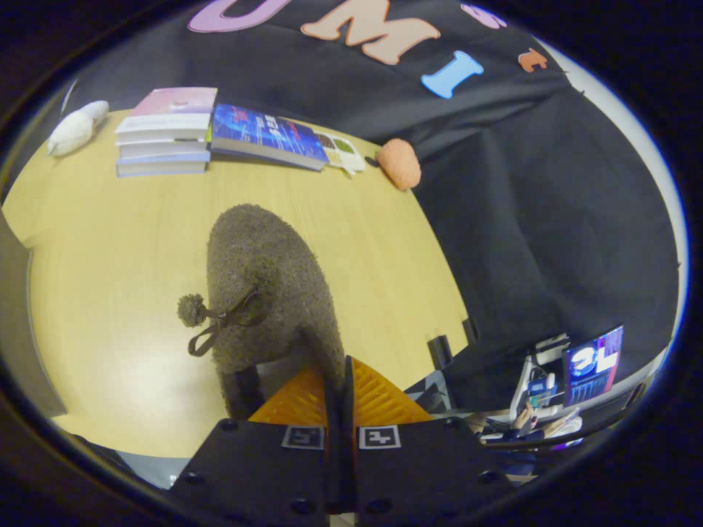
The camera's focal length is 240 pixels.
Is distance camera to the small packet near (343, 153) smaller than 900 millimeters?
Yep

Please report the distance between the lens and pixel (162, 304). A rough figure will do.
Roughly 0.21 meters from the viewpoint.

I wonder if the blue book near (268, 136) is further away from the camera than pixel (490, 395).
Nope

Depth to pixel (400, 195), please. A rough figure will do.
Maybe 0.69 meters.

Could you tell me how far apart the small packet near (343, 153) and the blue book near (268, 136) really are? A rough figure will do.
I get 0.26 meters.

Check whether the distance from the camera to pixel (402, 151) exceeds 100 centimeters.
Nope

